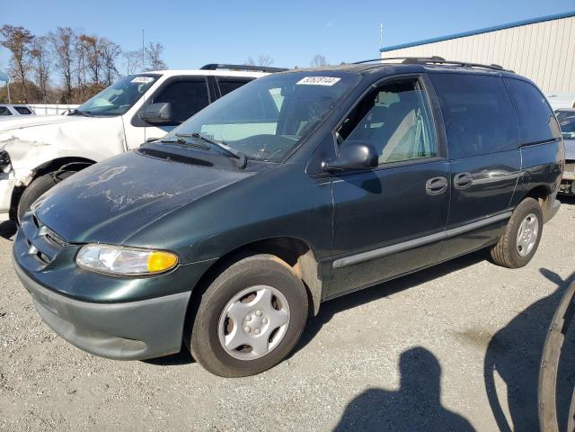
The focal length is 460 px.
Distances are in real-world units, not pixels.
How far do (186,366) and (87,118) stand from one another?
137 inches

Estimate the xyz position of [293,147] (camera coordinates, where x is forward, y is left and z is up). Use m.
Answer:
(2.86, -0.04, 0.42)

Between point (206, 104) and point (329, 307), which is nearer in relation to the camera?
point (329, 307)

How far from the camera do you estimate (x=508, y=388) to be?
2.72 metres

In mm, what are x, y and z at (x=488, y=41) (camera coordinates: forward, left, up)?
(23000, -9948, 8613)

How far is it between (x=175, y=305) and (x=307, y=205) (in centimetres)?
93

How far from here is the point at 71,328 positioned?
2.46 m

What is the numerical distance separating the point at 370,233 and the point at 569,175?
6088mm

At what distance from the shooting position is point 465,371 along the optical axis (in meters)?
2.88

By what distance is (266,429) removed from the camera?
236cm

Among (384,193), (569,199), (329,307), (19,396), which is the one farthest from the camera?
(569,199)

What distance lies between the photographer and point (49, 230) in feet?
8.61

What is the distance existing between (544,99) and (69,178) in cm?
455

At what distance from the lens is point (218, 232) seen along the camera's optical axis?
2.41m

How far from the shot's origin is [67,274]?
2.35m

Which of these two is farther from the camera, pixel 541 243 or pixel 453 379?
pixel 541 243

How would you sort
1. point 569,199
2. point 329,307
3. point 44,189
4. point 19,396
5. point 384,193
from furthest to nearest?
point 569,199 > point 44,189 > point 329,307 > point 384,193 > point 19,396

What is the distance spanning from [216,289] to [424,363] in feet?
4.76

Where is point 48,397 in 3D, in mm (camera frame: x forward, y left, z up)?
(2557, 1314, -997)

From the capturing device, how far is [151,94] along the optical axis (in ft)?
17.8

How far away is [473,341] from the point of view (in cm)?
323

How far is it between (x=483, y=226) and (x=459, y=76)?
1.26 m

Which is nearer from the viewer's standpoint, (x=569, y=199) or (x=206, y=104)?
(x=206, y=104)
